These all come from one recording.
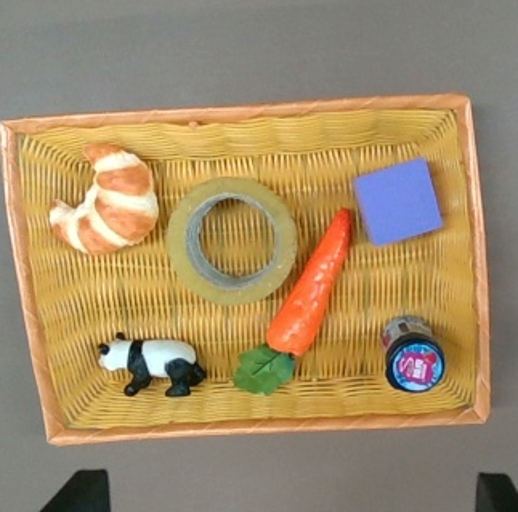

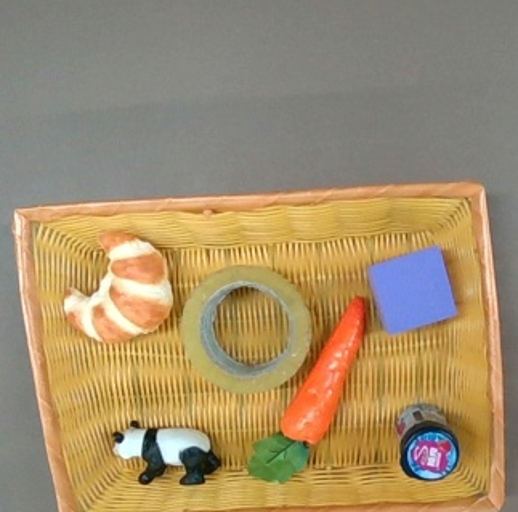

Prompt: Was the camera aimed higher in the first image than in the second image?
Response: no

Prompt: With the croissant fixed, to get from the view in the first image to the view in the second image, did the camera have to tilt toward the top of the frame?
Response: yes

